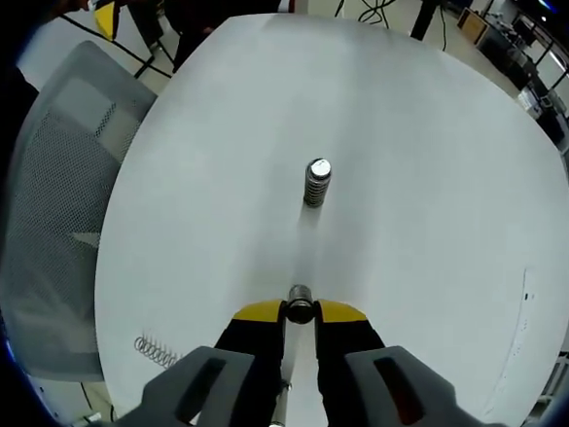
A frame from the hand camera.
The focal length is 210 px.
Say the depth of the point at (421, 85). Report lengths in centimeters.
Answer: about 20.2 cm
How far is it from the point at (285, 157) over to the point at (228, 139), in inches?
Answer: about 2.4 in
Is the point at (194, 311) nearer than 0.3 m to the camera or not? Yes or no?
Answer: yes
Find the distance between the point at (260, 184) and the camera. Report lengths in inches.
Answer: about 6.8 in
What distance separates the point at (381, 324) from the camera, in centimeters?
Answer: about 13.8 cm
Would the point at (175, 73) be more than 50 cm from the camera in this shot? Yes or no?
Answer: no
